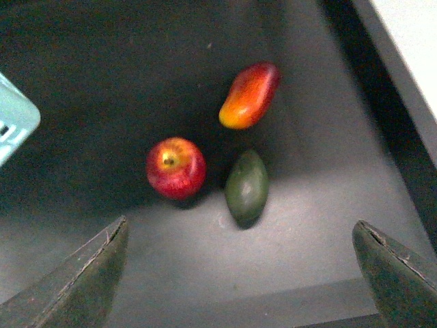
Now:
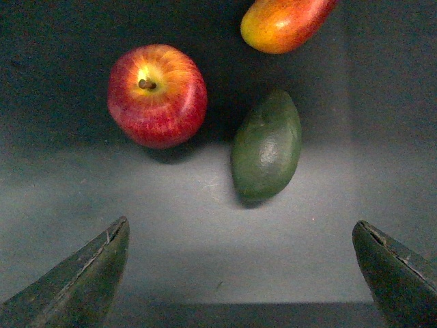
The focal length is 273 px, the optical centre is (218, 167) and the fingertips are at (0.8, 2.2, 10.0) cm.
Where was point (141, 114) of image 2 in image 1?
[167, 178]
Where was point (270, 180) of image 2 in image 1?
[250, 204]
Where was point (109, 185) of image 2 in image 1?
[151, 230]
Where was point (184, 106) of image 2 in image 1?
[191, 170]
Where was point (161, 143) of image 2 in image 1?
[181, 194]
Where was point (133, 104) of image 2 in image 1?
[162, 174]
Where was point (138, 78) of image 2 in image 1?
[163, 159]
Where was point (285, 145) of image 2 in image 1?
[255, 181]
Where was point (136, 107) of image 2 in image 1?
[164, 175]
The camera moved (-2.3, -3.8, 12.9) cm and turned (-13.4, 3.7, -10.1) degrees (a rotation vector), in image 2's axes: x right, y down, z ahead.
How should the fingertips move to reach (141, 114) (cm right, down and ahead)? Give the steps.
Match in image 1: (167, 178)
Lens distortion: small, but there's too little parallax to triangulate reliably
Depth by eye ≈ 19.0 cm
Right of the camera = (x - centre x) * depth / focal length = (141 - 218) * 19.0 / 273 = -5.4 cm
Down from the camera = (y - centre y) * depth / focal length = (114 - 167) * 19.0 / 273 = -3.7 cm
Offset = (right, down, depth) - fingertips = (-5.4, -3.7, 19.0) - (0.8, 2.2, 10.0) = (-6.2, -5.9, 9.0) cm
Would closing now pinch that exact spot? no
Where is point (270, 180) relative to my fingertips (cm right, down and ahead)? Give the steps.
Match in image 1: (250, 204)
Lens distortion: small
Corrected for the turn = (250, 204) rotated by (13.4, -3.7, 10.1) degrees = (231, 144)
Parallax in x = 231 - 270 = -39 px
Pixels from centre = 231 - 218 = 13 px
Depth = (focal length * move right - pixels from centre * move ahead) / parallax = (273 * (-2.3) - 13 * 12.9) / (-39) = (-627.9 - 167.7) / (-39) = -795.6 / (-39) = 20.4 cm
Right of the camera = (x - centre x) * depth / focal length = (270 - 218) * 20.4 / 273 = 3.9 cm
Down from the camera = (y - centre y) * depth / focal length = (180 - 167) * 20.4 / 273 = 1.0 cm
Offset = (right, down, depth) - fingertips = (3.9, 1.0, 20.4) - (0.8, 2.2, 10.0) = (3.1, -1.2, 10.4) cm
Would closing now pinch that exact spot? no
